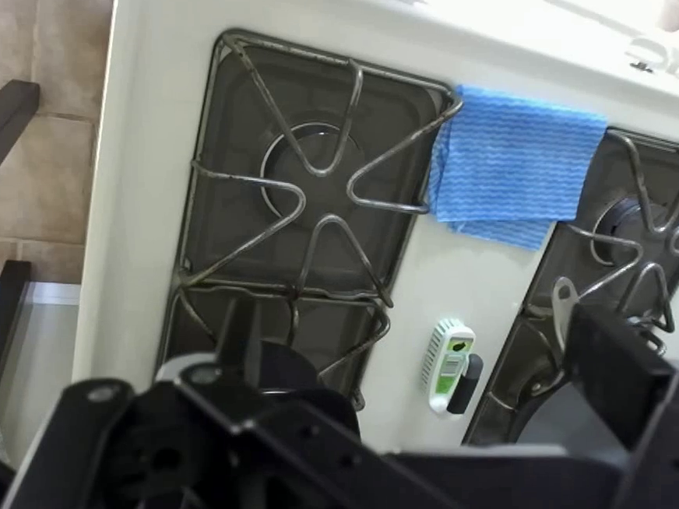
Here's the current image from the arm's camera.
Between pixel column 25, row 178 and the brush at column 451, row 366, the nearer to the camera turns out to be the brush at column 451, row 366.
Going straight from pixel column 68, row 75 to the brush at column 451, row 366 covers 36.4in.
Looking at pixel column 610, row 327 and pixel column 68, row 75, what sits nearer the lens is pixel column 610, row 327.
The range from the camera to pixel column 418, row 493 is 3.0in.
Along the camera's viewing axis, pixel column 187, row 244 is 19.4in out.
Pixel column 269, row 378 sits 17.8in from the camera.
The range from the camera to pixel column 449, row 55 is 19.5in.
